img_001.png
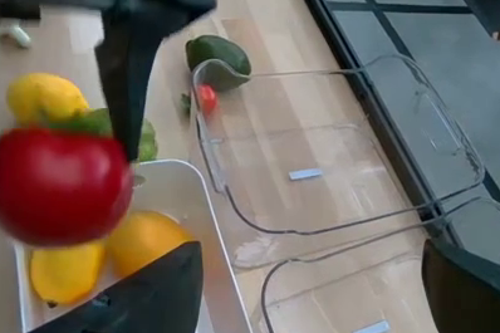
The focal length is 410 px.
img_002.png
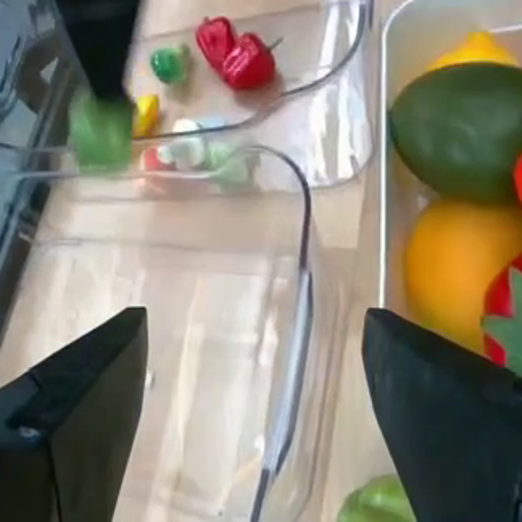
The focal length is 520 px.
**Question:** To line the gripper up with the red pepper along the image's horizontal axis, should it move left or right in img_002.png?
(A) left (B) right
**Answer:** (A) left

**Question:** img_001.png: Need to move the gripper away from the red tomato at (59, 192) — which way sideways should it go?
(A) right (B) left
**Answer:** (A) right

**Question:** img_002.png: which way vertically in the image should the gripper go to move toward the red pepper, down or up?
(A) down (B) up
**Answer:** (B) up

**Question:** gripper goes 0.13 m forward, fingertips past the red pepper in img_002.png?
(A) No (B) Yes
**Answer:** (A) No

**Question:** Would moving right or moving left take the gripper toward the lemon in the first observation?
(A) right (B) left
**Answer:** (B) left

